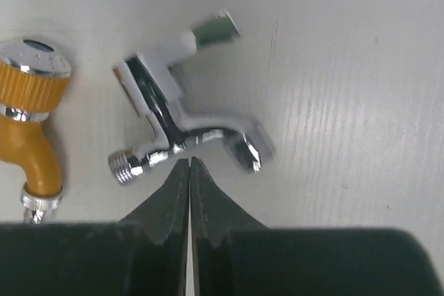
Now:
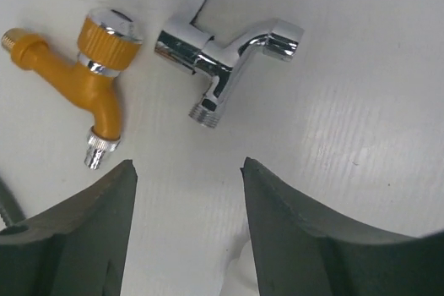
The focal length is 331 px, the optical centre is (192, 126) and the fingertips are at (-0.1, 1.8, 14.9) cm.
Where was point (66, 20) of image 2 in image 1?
out of view
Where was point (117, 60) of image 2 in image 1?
[40, 101]
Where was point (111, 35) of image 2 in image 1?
[24, 74]
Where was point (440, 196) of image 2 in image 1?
out of view
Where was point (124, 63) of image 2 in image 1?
[51, 103]
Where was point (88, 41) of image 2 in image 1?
out of view
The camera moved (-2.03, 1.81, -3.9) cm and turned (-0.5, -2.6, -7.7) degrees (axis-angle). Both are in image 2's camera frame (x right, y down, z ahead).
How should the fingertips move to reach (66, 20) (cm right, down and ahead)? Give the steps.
Match in image 1: out of view, so can't triangulate
Estimated depth ≈ 24.6 cm
Right of the camera = (x − centre x) × depth / focal length = (66 − 192) × 24.6 / 331 = -9.4 cm
Down from the camera = (y − centre y) × depth / focal length = (20 − 126) × 24.6 / 331 = -7.9 cm
From the fingertips = (right, down, depth) − fingertips = (-9.4, -7.9, 24.6) − (-0.1, 1.8, 14.9) = (-9.3, -9.7, 9.7) cm
Between the fingers? no
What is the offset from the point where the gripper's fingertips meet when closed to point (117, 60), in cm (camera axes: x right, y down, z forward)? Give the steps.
Match in image 1: (40, 101)
Lens distortion: small
Without the rotation = (40, 101) rotated by (0.5, 2.6, 7.7) degrees = (62, 80)
Parallax in x = 62 − 117 = -55 px
Pixels from centre = 62 − 192 = -130 px
Depth = (focal length × move right − pixels from centre × move ahead) / parallax = (331 × (-2.03) − (-130) × (-3.9)) / (-55) = (-671.93 − 507) / (-55) = -1178.93 / (-55) = 21.4 cm
Right of the camera = (x − centre x) × depth / focal length = (117 − 192) × 21.4 / 331 = -4.8 cm
Down from the camera = (y − centre y) × depth / focal length = (60 − 126) × 21.4 / 331 = -4.3 cm
From the fingertips = (right, down, depth) − fingertips = (-4.8, -4.3, 21.4) − (-0.1, 1.8, 14.9) = (-4.7, -6.1, 6.5) cm
Between the fingers? no
